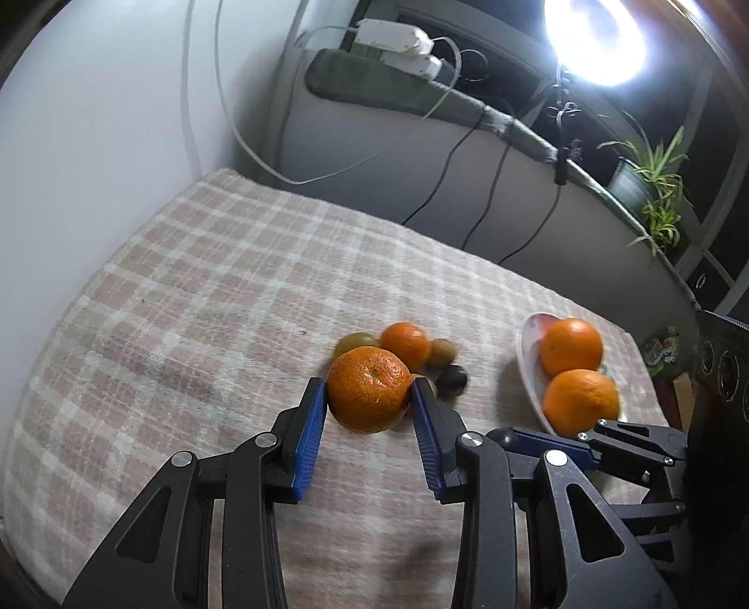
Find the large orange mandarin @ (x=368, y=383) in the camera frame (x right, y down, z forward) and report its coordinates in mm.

(0, 29, 112)

